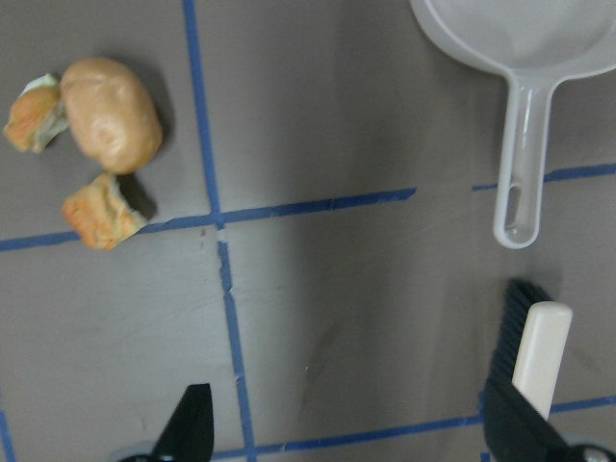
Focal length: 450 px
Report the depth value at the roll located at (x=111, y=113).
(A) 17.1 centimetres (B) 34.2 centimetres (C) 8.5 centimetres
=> B
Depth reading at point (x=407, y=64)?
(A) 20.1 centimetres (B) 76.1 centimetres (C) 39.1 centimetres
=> C
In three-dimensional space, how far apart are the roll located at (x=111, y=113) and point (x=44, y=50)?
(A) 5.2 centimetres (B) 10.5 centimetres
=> B
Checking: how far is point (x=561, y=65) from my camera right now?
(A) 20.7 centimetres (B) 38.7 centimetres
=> B
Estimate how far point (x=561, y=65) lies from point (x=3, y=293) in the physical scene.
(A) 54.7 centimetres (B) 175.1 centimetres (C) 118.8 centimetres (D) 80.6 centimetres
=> A
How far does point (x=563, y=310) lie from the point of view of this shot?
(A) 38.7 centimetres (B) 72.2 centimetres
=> A
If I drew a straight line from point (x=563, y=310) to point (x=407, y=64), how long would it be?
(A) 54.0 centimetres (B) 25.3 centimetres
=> B
